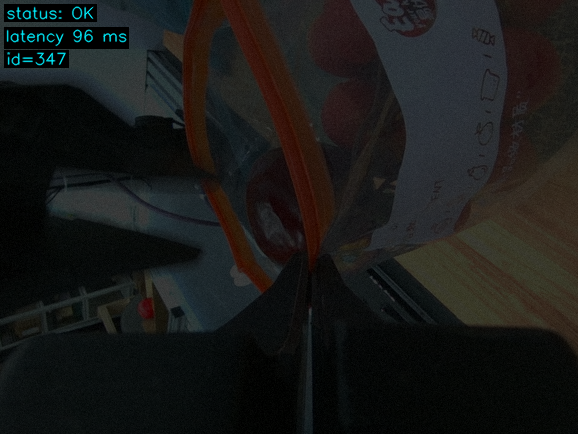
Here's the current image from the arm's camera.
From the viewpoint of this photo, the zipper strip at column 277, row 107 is 11.4 cm away.
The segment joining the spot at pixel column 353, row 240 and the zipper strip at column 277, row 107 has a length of 5.4 cm.
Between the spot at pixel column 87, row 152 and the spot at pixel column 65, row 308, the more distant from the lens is the spot at pixel column 65, row 308.
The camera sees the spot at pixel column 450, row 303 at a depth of 37.2 cm.
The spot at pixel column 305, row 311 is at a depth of 9.8 cm.
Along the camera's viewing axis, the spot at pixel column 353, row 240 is 13.8 cm out.
